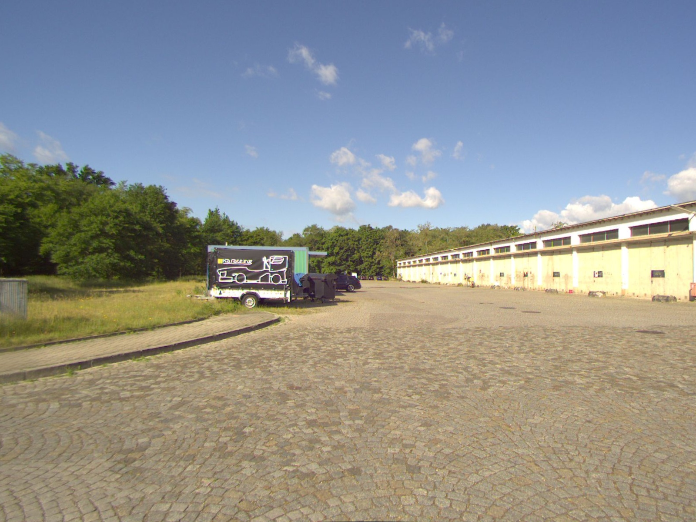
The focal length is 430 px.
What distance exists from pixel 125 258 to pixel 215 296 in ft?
113

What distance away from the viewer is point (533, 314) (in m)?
15.1

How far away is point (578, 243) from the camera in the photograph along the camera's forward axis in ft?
115

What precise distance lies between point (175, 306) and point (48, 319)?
3.94 m

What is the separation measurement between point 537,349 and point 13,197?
71667 millimetres

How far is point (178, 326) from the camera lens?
10.9 m

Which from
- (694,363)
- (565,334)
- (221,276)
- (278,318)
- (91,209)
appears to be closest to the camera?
(694,363)

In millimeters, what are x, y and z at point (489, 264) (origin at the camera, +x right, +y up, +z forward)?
(18100, -410, 53827)

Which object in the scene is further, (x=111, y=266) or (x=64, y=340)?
(x=111, y=266)

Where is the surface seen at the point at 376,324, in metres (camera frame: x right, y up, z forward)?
(0.81, -1.74, 12.16)

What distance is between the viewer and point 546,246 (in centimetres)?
4009

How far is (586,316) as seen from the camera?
14.4m

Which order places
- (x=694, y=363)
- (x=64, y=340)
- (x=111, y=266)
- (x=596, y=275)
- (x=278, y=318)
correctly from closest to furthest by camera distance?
(x=694, y=363), (x=64, y=340), (x=278, y=318), (x=596, y=275), (x=111, y=266)

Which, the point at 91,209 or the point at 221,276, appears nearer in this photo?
the point at 221,276

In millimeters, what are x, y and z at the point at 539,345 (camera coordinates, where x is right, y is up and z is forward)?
(3886, -1651, 8506)

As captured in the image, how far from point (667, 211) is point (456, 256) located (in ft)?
136

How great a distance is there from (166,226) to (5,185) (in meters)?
21.5

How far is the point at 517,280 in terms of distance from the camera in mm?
46189

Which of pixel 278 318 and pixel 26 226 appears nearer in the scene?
pixel 278 318

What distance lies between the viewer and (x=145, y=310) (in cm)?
1207

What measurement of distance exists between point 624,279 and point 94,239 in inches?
1846

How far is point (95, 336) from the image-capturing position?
30.3ft

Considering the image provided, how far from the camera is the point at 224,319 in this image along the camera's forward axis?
1239 centimetres
